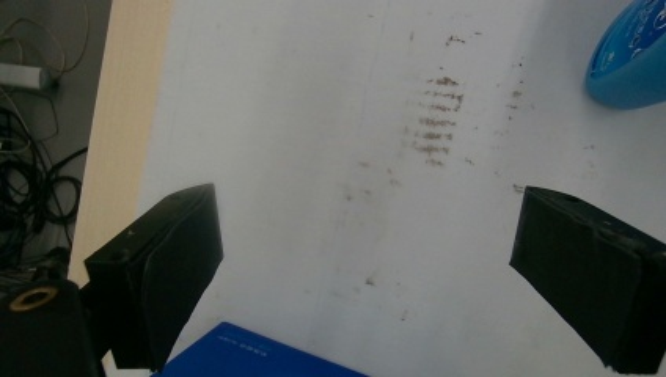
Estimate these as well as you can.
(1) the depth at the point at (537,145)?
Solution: about 26.7cm
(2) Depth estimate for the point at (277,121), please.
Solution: about 30.9cm
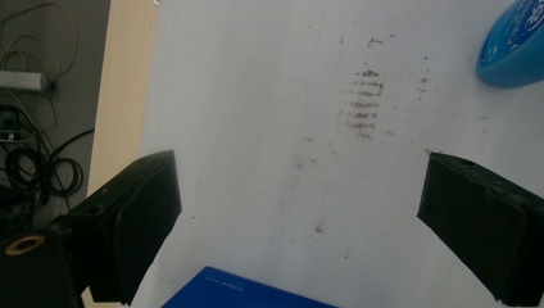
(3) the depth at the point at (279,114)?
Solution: about 32.0cm
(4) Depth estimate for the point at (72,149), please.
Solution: about 121.0cm
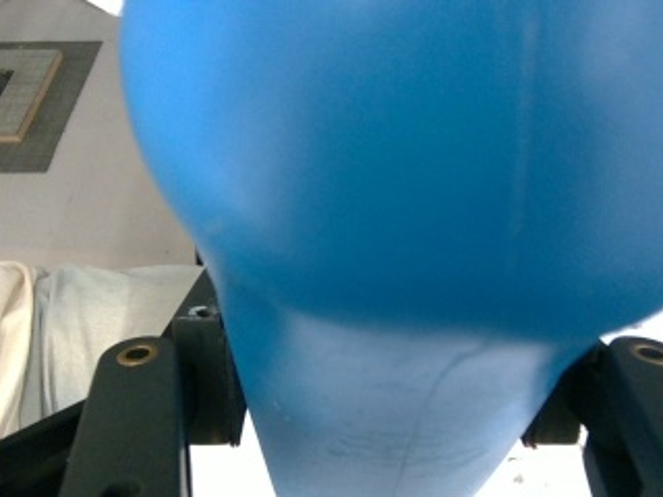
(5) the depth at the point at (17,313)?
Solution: about 40.1cm
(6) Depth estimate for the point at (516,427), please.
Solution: about 7.5cm
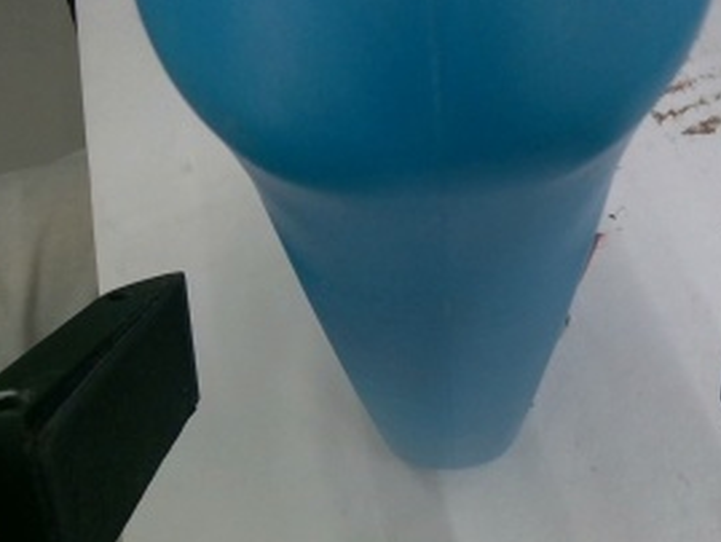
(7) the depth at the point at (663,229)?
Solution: about 20.5cm
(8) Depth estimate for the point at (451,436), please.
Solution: about 13.1cm
